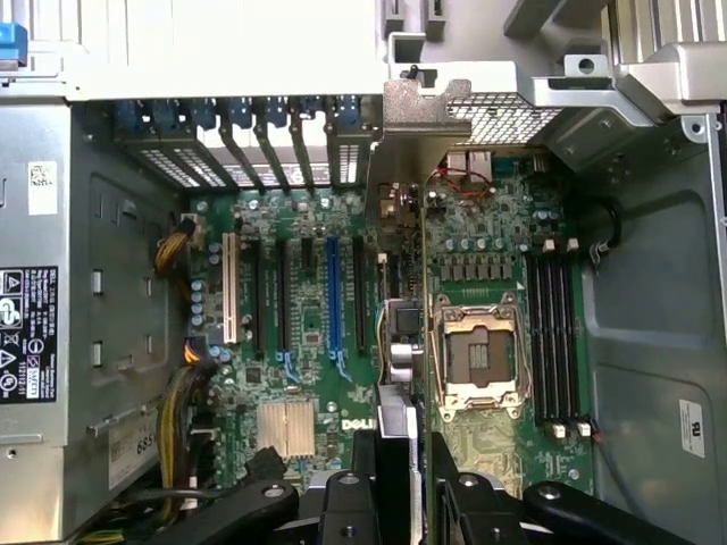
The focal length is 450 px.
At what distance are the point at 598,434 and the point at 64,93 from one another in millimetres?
417

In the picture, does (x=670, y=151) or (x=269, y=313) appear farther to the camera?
(x=269, y=313)

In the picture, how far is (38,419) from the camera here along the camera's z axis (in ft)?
0.678

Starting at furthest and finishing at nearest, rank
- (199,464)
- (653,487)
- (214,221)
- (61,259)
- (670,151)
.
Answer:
1. (214,221)
2. (199,464)
3. (653,487)
4. (670,151)
5. (61,259)

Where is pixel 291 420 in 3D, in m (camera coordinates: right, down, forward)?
(-0.056, 0.113, 0.351)

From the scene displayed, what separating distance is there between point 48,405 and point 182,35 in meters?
0.338

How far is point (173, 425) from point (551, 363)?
0.942 ft

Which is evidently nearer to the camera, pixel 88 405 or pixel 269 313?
pixel 88 405

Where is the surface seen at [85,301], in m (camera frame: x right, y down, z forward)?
(-0.142, 0.012, 0.227)

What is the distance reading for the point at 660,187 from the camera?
275mm

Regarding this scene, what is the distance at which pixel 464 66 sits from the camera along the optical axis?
0.737 feet

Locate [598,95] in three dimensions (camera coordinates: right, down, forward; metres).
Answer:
(0.129, -0.100, 0.243)

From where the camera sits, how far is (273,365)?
14.08 inches

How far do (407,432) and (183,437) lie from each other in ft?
0.653

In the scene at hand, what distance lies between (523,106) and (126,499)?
0.334m

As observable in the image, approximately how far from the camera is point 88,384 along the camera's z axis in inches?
8.90

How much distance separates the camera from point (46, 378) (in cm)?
20.8

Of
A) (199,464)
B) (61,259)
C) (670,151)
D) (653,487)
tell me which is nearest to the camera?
(61,259)

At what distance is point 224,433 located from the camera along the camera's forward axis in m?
0.350

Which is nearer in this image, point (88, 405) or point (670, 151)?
point (88, 405)

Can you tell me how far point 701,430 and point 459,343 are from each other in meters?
0.163

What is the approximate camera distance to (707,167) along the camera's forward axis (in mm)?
230

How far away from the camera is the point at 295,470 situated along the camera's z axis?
351 millimetres
